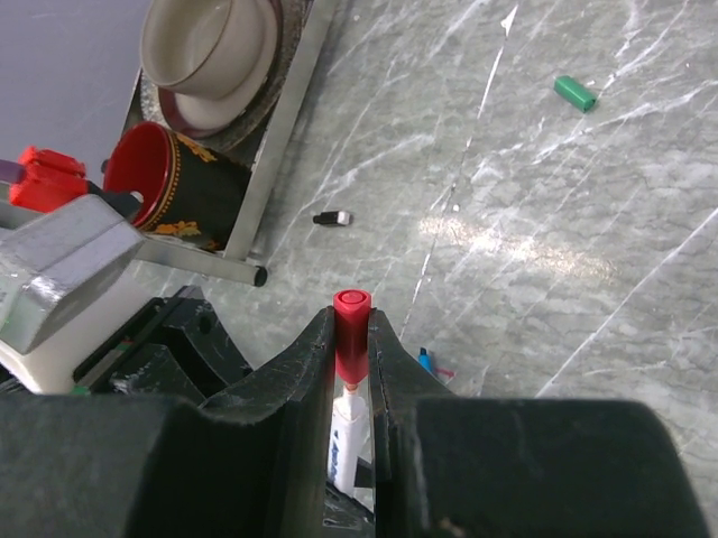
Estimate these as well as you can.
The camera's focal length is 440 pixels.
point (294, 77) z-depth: 0.451m
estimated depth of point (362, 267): 0.402m
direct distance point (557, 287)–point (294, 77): 0.328m
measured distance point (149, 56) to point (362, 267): 0.344m
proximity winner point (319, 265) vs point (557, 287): point (557, 287)
